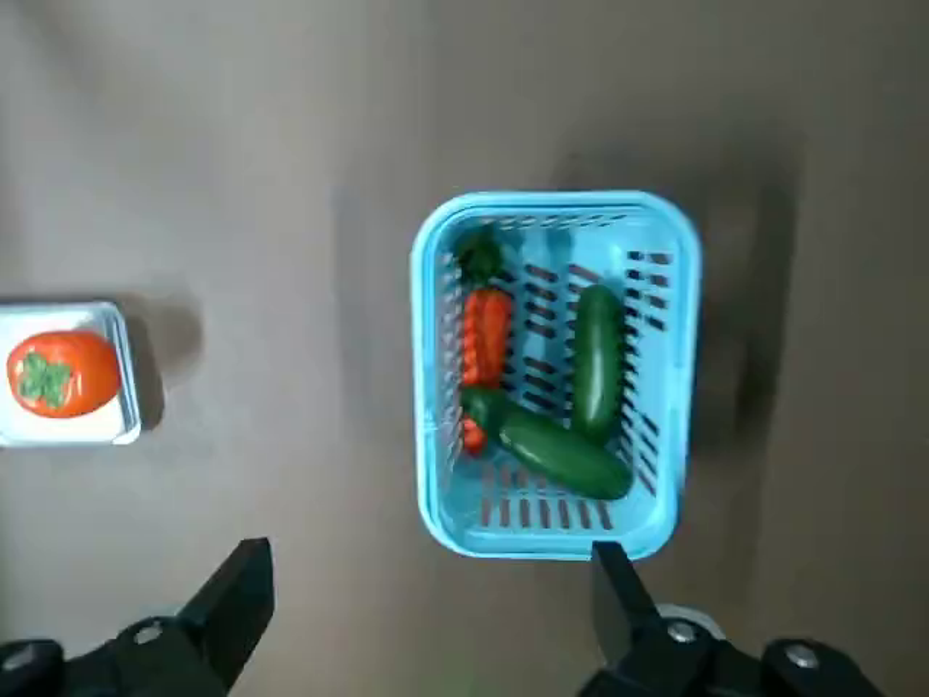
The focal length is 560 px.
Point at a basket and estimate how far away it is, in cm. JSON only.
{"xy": [627, 240], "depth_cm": 50.4}
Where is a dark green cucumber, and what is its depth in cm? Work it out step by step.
Location: (553, 450)
Endpoints: (461, 401), (627, 491)
Span in the image = √((627 − 461)² + (491 − 401)²) = 189 px
Actual span ≈ 16.5 cm
Distance from the camera = focal length × actual span ÷ span in the image = 560 × 16.5 ÷ 189 = 48.9 cm
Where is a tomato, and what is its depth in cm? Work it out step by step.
Location: (63, 373)
Endpoints: (59, 331), (68, 417)
Span in the image = √((68 − 59)² + (417 − 331)²) = 86 px
Actual span ≈ 7.8 cm
Distance from the camera = focal length × actual span ÷ span in the image = 560 × 7.8 ÷ 86 = 50.8 cm
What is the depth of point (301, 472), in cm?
60.0
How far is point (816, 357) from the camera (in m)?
0.540
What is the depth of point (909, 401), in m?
0.542
